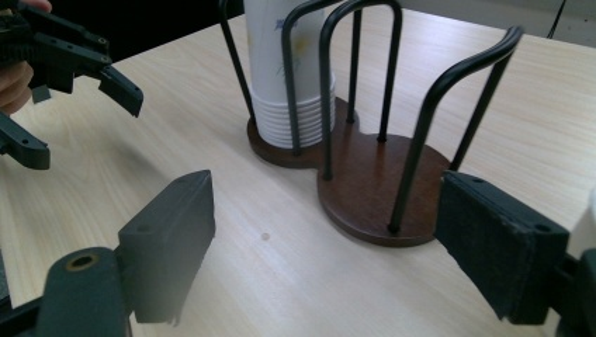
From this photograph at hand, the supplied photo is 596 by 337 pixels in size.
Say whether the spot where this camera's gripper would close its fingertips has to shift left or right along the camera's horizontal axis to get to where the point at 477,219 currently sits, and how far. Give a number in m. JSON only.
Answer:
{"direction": "right", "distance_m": 0.038}

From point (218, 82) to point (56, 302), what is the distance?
366 mm

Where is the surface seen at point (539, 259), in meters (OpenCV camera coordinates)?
(0.051, 0.019, 0.064)

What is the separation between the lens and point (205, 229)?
92 millimetres

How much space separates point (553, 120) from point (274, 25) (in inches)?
10.57

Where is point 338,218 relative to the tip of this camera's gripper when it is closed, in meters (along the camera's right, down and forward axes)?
(0.020, 0.029, 0.100)

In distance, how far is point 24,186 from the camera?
0.926 feet

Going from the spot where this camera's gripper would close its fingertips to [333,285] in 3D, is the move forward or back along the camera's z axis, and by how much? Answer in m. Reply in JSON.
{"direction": "forward", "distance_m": 0.077}

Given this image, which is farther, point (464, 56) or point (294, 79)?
point (464, 56)

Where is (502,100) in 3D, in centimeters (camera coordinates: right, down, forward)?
(20.8, -6.9, 30.7)

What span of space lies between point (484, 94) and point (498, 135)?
12.6 cm

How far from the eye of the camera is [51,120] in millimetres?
362

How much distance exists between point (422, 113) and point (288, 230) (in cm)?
12.8

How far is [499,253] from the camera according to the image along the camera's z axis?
7.2 centimetres

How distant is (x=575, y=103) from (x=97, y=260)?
0.398 m

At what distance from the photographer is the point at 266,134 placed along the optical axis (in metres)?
0.267

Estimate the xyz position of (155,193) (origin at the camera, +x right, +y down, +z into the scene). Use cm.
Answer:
(-12.1, 2.1, 26.0)

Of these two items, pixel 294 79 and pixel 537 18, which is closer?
pixel 294 79

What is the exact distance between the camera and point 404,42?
41.9 cm

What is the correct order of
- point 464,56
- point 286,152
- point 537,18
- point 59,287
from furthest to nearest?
point 537,18, point 464,56, point 286,152, point 59,287

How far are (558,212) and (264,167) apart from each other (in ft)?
0.725

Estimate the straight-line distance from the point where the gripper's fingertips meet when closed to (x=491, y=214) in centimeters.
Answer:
5.4

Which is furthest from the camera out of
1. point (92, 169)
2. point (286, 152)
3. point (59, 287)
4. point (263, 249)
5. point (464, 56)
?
point (464, 56)

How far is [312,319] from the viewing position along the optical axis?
0.578 feet

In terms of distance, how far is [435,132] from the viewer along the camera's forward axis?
28.2 centimetres

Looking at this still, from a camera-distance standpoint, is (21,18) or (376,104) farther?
(376,104)

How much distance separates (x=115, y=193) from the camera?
26.4cm
